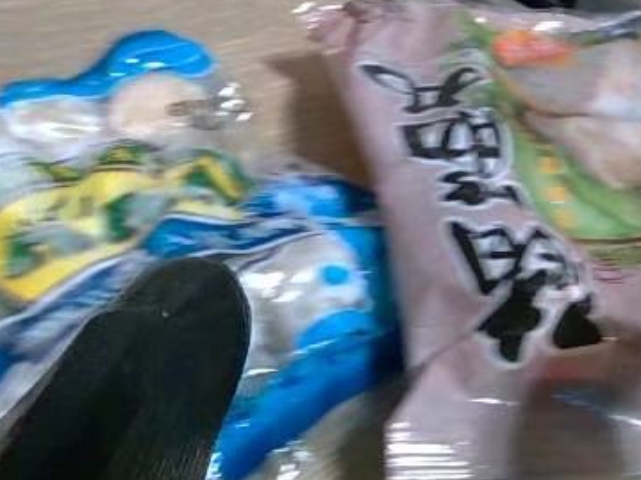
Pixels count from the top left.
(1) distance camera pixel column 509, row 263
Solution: I'd estimate 13.0 centimeters.
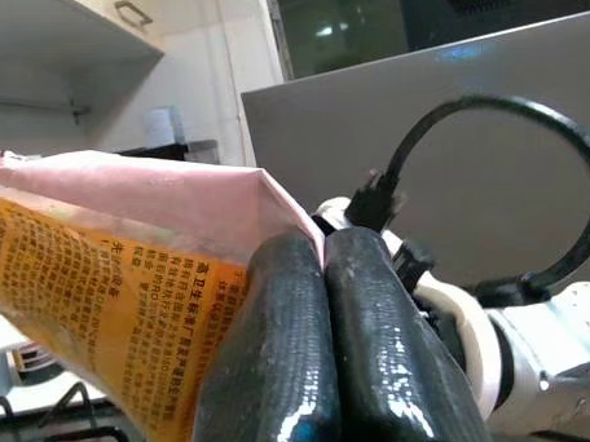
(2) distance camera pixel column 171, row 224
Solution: I'd estimate 11.5 centimeters.
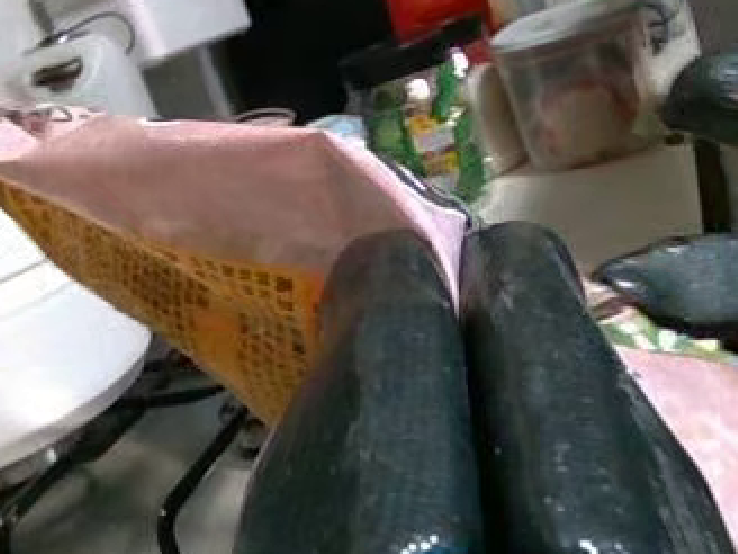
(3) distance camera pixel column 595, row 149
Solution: I'd estimate 81.7 centimeters.
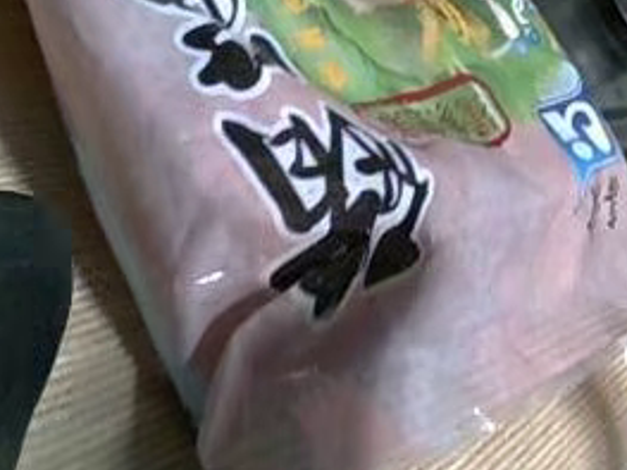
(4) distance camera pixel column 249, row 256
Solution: I'd estimate 11.6 centimeters.
